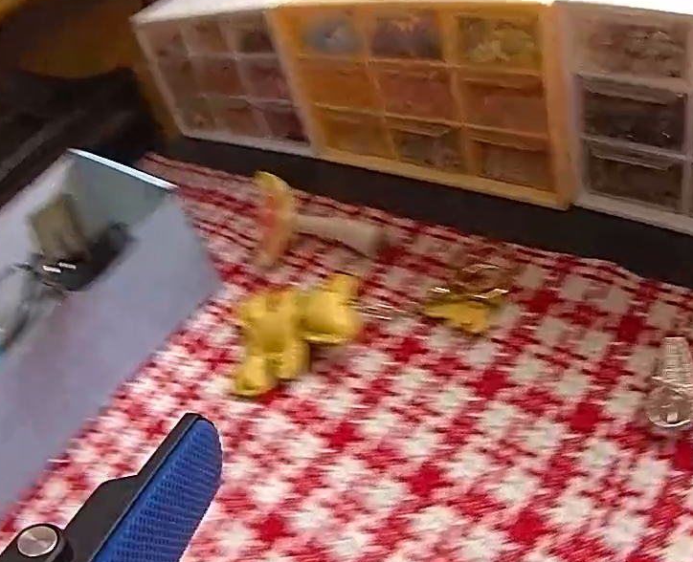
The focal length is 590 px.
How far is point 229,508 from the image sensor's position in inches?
8.97

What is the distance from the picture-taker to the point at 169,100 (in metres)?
0.49

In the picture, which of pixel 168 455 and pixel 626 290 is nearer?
pixel 168 455

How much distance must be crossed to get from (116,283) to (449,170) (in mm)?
197

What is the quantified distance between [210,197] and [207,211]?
0.02m

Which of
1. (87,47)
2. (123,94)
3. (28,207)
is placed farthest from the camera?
(123,94)

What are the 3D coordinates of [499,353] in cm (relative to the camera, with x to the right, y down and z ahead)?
(6.4, 3.1, 24.2)

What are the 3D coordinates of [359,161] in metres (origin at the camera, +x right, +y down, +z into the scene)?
(0.007, -0.078, 0.380)

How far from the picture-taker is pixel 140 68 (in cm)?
59.9

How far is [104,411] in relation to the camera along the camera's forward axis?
29.0cm

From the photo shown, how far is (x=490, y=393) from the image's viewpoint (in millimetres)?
229

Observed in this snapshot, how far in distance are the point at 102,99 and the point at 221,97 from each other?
0.26 metres

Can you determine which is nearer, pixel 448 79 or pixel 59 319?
pixel 59 319

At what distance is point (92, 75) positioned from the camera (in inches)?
22.03

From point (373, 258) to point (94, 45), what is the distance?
438 mm

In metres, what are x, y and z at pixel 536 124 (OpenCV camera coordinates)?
(0.093, -0.078, 0.274)

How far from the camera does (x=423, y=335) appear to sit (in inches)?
10.38

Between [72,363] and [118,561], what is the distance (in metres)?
0.22

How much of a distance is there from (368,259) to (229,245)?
9.9 centimetres

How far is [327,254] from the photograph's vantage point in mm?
325

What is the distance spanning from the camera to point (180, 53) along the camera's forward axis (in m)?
0.43

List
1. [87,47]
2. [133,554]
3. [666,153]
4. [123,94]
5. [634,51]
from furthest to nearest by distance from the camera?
1. [123,94]
2. [87,47]
3. [666,153]
4. [634,51]
5. [133,554]

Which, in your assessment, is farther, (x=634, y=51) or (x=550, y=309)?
(x=550, y=309)
